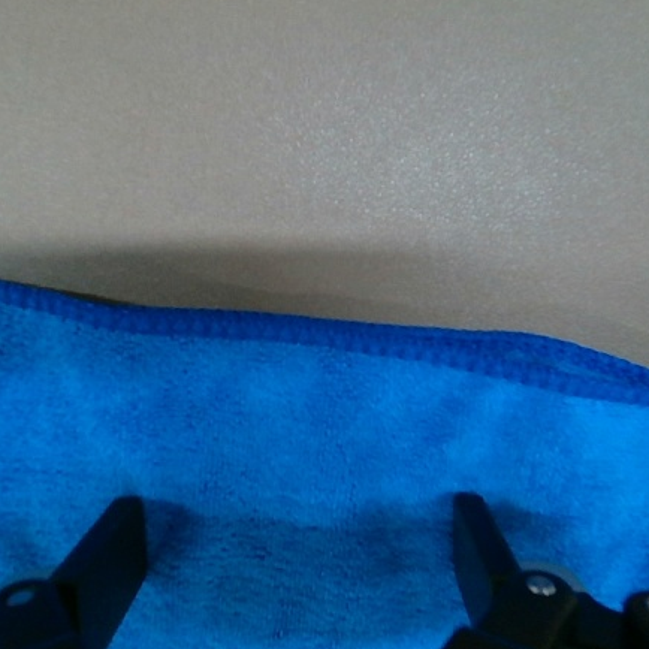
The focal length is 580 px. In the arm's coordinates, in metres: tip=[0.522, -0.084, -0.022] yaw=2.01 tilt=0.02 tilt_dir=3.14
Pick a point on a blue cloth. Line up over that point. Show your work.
Blue cloth: pixel (305, 449)
Going straight down, the gripper lands at: (299, 513)
Gap right in the picture ≈ 0.003 m
Gap up in the picture ≈ 0.027 m
Picture right, in the arm's axes = (cos(yaw), sin(yaw)) = (cos(2.01), sin(2.01)) = (-0.425, 0.905)
Picture up, in the arm's axes = (-sin(yaw), cos(yaw)) = (-0.905, -0.425)
Move = gap right × picture right + gap up × picture up = 0.003 × (-0.425, 0.905) + 0.027 × (-0.905, -0.425) = (-0.026, -0.009) m
Target = tip + move = (0.522, -0.084) + (-0.026, -0.009) = (0.496, -0.093) m
Length of the move = √((-0.026)² + (-0.009)²) = 0.028 m
Already lined up (within 0.02 m)? 0.028 ≥ 0.02, so no
